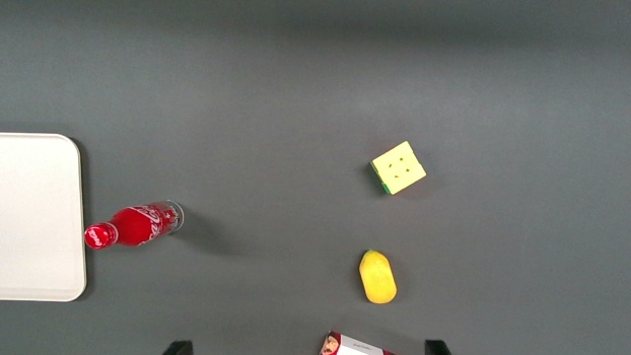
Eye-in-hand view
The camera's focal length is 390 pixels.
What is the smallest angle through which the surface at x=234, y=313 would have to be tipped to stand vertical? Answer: approximately 90°
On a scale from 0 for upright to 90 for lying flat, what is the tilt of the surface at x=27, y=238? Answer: approximately 90°
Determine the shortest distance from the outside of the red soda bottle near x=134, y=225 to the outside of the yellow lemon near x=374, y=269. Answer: approximately 0.279 m
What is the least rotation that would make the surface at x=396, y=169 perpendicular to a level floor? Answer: approximately 89°
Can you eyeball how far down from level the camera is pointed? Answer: approximately 88°
